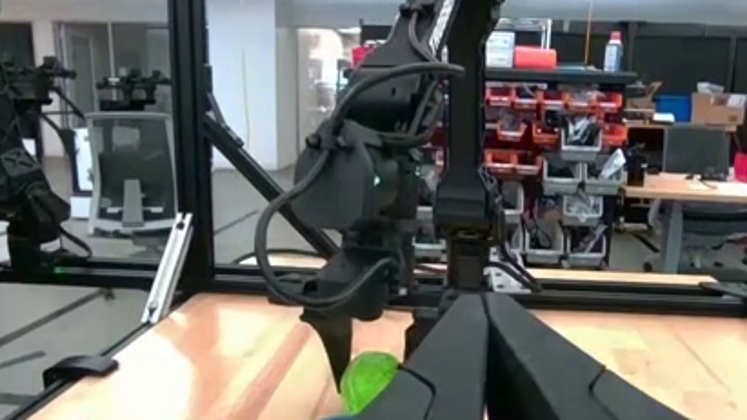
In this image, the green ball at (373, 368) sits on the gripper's left.
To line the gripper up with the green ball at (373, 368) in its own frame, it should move 0.052 m left and 0.231 m down.
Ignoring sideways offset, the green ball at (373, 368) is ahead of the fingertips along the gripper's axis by 0.316 m.
